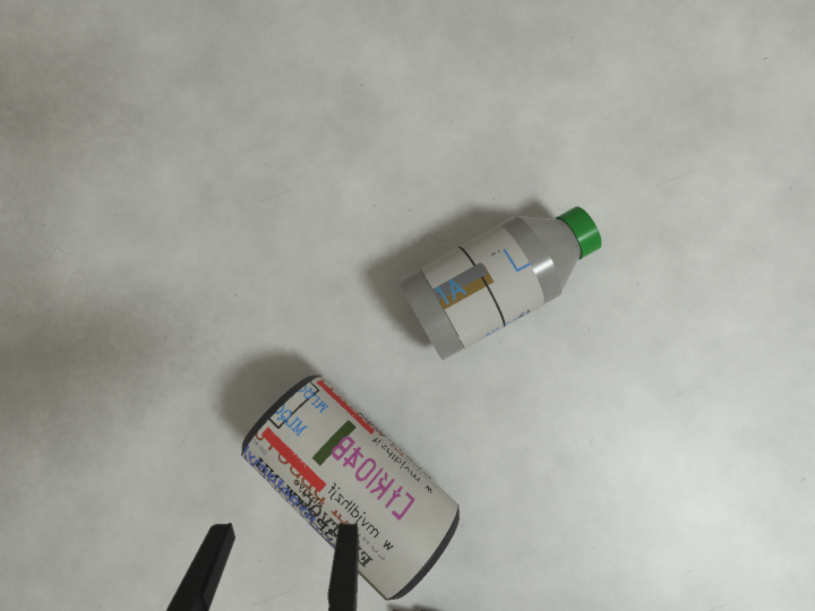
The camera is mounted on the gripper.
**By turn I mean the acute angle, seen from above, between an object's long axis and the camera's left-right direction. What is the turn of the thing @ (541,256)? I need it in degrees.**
29 degrees.

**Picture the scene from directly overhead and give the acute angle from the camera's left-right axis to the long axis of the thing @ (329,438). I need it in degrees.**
42 degrees.

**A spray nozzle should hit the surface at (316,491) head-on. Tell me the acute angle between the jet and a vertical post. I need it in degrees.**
11 degrees.

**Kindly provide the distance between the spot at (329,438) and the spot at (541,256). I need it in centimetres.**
15.5 centimeters.

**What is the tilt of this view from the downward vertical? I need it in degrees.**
7 degrees.

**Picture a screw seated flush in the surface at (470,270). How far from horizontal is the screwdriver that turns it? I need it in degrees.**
72 degrees.

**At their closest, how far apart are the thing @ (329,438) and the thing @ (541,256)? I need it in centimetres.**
5.7 centimeters.

